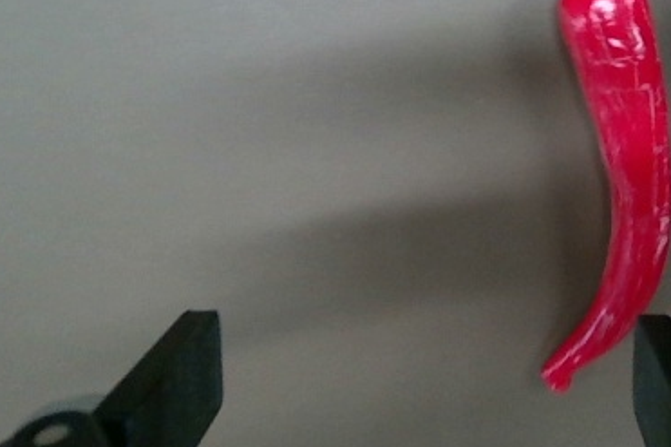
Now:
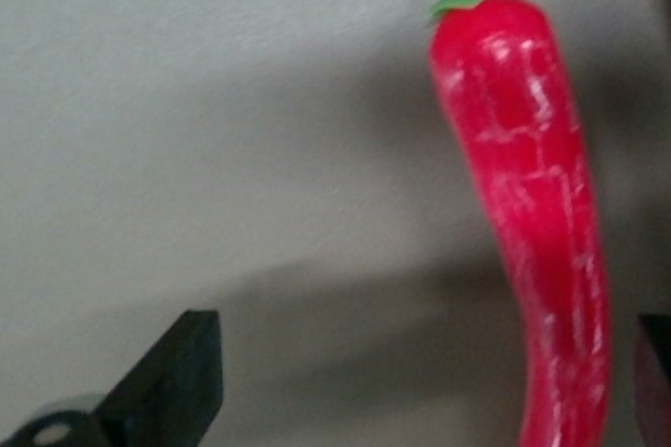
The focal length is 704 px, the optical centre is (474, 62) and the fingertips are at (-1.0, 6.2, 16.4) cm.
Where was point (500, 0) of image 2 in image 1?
out of view
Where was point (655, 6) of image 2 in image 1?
out of view
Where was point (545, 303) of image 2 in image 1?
[630, 179]
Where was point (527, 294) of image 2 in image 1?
[618, 172]
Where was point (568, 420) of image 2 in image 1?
[638, 263]
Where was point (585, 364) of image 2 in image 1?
[655, 221]
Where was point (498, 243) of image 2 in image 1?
[600, 138]
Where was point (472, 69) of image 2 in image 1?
[593, 16]
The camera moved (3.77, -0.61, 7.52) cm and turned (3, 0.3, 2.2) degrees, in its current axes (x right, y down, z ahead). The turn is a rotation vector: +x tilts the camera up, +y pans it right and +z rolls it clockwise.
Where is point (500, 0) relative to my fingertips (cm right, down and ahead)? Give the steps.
Match in image 1: out of view, so can't triangulate
Depth ≈ 16.3 cm
Right of the camera = (x - centre x) · depth / focal length = (500 - 474) · 16.3 / 704 = 0.6 cm
Down from the camera = (y - centre y) · depth / focal length = (0 - 62) · 16.3 / 704 = -1.4 cm
From the fingertips = (right, down, depth) - fingertips = (0.6, -1.4, 16.3) - (-1.0, 6.2, 16.4) = (1.6, -7.6, -0.1) cm
Between the fingers? no
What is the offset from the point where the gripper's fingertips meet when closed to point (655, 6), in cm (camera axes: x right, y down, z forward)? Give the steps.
Match in image 1: out of view, so can't triangulate
Depth ≈ 18.4 cm
Right of the camera = (x - centre x) · depth / focal length = (655 - 474) · 18.4 / 704 = 4.7 cm
Down from the camera = (y - centre y) · depth / focal length = (6 - 62) · 18.4 / 704 = -1.5 cm
From the fingertips = (right, down, depth) - fingertips = (4.7, -1.5, 18.4) - (-1.0, 6.2, 16.4) = (5.7, -7.7, 2.0) cm
Between the fingers? no
